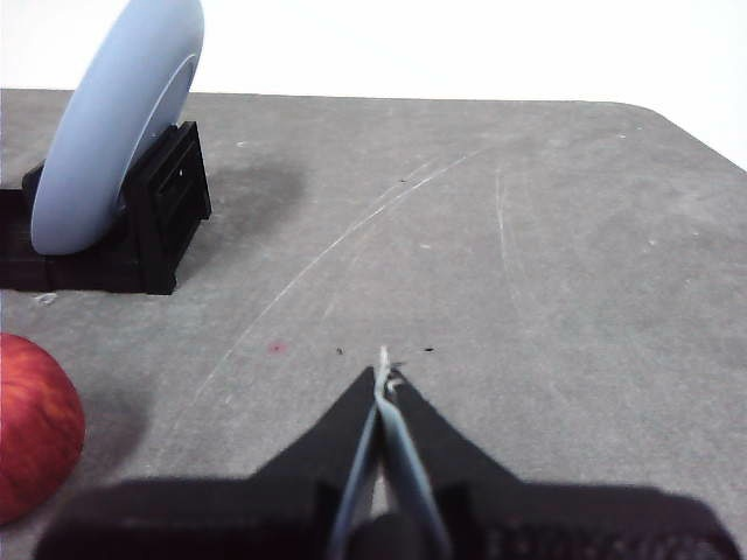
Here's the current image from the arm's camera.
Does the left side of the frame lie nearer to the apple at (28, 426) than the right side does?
yes
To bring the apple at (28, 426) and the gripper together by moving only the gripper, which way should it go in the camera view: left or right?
left
